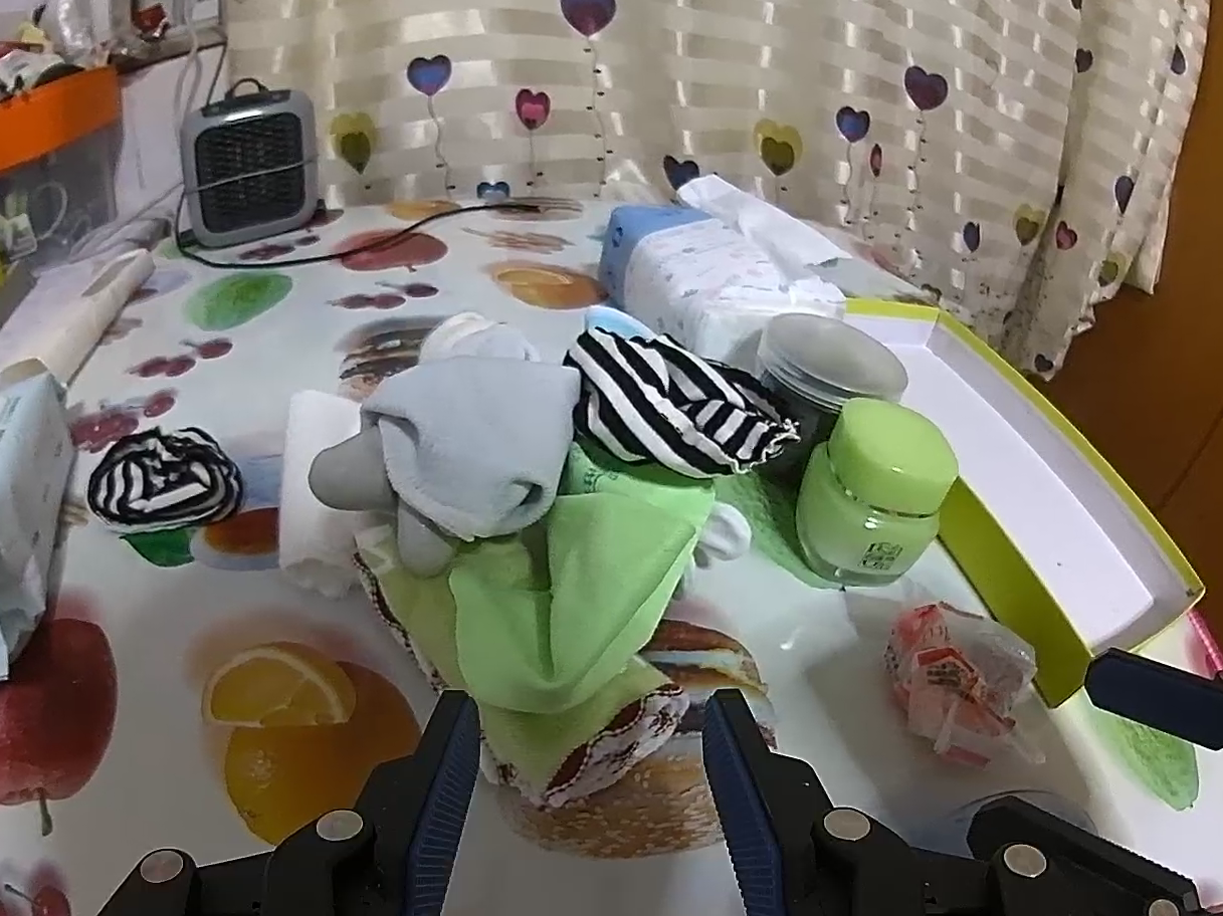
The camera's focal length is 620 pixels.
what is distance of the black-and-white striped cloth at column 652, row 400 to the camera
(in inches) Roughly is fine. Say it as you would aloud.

Seven inches

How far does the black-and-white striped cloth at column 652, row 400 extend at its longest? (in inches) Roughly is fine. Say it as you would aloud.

Three inches

